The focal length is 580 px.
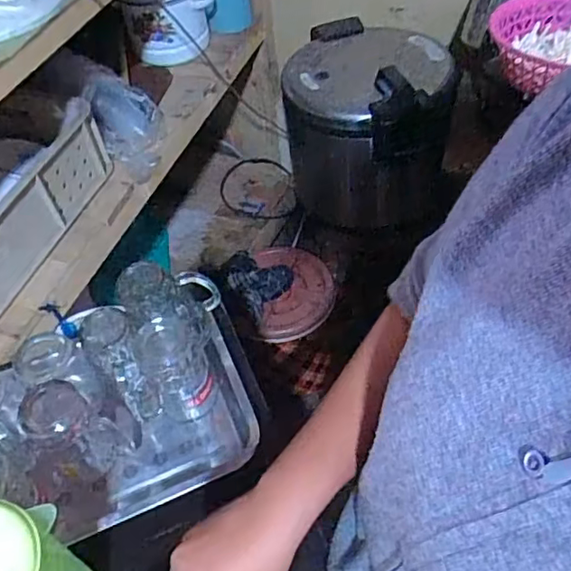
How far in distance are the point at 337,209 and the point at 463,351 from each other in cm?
125.0

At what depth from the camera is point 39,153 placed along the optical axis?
1008 mm

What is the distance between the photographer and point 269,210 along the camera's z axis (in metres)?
1.791

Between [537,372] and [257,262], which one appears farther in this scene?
[257,262]

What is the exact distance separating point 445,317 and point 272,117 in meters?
1.535

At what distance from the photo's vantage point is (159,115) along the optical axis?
1189 mm

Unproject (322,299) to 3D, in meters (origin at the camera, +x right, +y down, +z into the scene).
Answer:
(0.090, 0.034, 1.418)

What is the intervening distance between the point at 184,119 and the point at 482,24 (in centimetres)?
66.0

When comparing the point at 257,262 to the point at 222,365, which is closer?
the point at 222,365

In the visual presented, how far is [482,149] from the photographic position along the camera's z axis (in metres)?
1.022

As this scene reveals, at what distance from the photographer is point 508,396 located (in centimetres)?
26.2

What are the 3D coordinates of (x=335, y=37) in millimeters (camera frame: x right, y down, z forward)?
(122, -601, 1403)

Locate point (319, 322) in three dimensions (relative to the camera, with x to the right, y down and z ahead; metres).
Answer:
(0.081, 0.088, 1.391)

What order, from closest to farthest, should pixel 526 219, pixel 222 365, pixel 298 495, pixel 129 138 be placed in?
1. pixel 526 219
2. pixel 298 495
3. pixel 222 365
4. pixel 129 138

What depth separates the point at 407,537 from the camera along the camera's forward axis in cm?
30.3

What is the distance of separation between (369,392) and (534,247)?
206mm

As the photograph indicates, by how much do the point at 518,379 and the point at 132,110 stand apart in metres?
1.048

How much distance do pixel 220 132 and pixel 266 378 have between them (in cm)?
75.8

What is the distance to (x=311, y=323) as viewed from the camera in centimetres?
137.7

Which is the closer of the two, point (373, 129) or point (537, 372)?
point (537, 372)

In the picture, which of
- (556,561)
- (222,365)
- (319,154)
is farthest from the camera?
(319,154)

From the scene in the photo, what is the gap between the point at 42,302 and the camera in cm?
95.1

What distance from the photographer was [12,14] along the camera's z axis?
0.781 m
